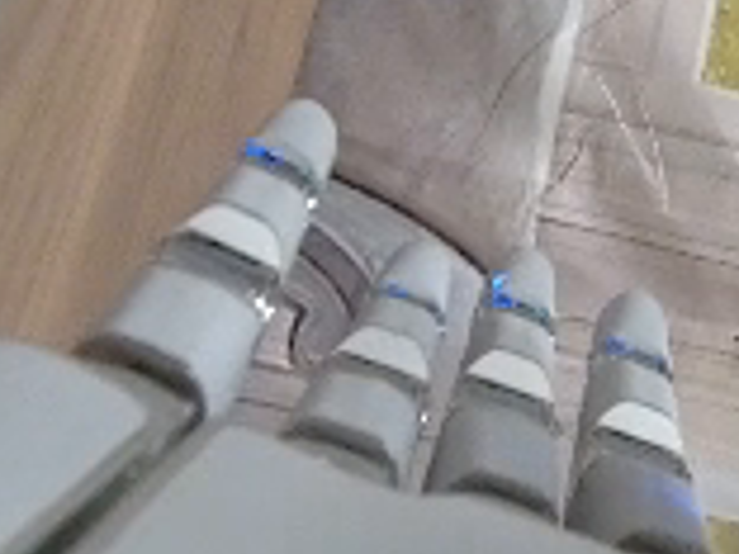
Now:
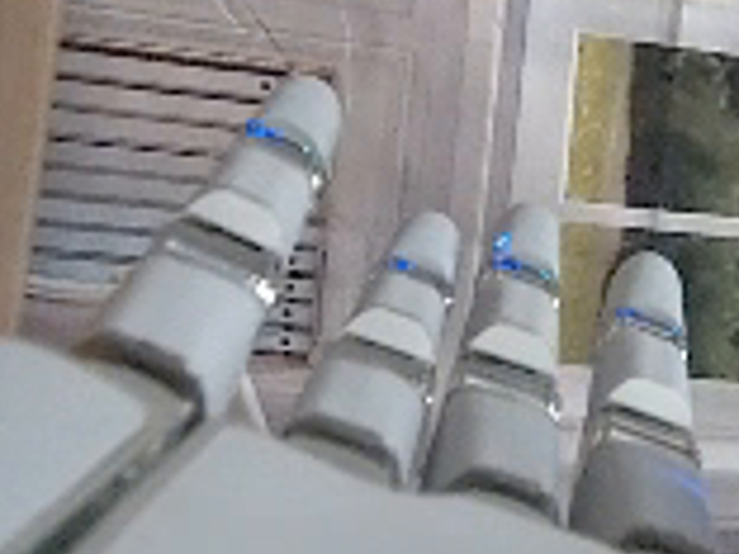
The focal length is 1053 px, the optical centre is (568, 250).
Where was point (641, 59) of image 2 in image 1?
out of view
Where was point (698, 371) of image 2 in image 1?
out of view
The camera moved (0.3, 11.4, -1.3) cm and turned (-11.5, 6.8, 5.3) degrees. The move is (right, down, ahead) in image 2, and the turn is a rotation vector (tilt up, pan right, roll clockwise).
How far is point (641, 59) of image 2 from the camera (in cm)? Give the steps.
Same point in image 1: out of view, so can't triangulate
Depth by eye ≈ 55.5 cm
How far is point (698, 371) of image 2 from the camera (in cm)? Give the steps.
Same point in image 1: out of view, so can't triangulate
Depth by eye ≈ 58.8 cm
